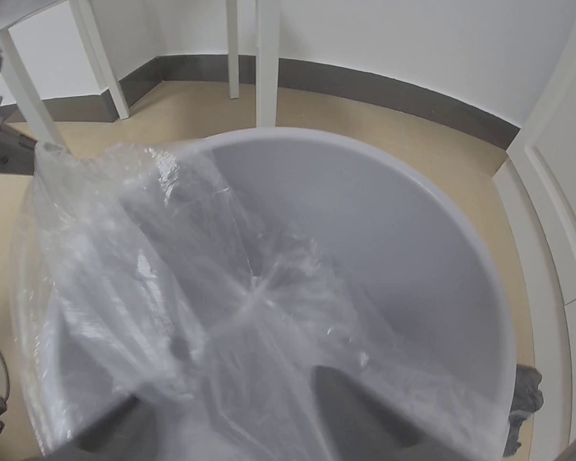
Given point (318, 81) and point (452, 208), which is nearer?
point (452, 208)

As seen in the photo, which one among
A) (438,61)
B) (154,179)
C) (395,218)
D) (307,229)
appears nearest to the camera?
(154,179)

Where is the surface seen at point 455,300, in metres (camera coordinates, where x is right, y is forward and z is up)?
(0.101, 0.132, -0.040)

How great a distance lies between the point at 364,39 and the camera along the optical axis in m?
0.566

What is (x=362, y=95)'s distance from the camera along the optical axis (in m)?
0.695

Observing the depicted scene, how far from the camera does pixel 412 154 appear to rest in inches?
22.90

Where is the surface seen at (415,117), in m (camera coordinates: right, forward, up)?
(0.405, 0.704, 0.348)

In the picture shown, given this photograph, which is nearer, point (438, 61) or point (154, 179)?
point (154, 179)

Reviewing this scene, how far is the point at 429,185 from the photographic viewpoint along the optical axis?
145mm

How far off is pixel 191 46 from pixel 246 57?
18.6 cm

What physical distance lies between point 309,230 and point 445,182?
49.4 centimetres

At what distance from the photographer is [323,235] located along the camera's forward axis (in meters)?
0.210

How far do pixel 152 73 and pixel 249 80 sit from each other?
0.330 m

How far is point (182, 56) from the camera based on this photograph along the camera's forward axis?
2.170 ft

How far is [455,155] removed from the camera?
0.612 meters

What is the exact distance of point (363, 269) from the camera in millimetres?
206

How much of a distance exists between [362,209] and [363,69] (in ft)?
2.149

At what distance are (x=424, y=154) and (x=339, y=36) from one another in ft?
1.256

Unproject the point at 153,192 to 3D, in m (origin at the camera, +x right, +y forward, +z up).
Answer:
(-0.079, 0.132, 0.023)

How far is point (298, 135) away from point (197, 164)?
69 mm

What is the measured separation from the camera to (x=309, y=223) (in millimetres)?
206

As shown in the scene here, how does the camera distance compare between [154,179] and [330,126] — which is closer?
[154,179]

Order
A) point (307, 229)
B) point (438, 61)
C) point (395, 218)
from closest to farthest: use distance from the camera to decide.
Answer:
point (395, 218) < point (307, 229) < point (438, 61)
